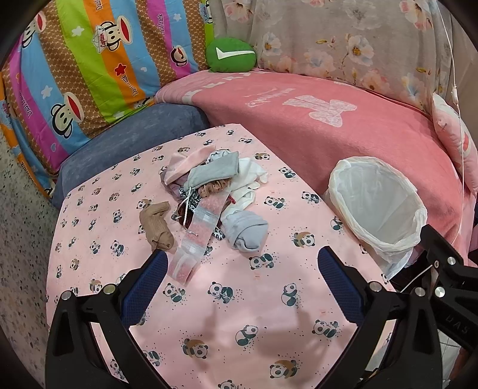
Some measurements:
The rolled grey sock width? No need to be exact. -> 7 cm
What's the camera's distance to the pink sofa blanket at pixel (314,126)? No need to be exact. -> 46 cm
Could you tell me how far apart the pink sofa blanket and the green cushion at pixel (231,55) really are? No need to be exact. -> 96 cm
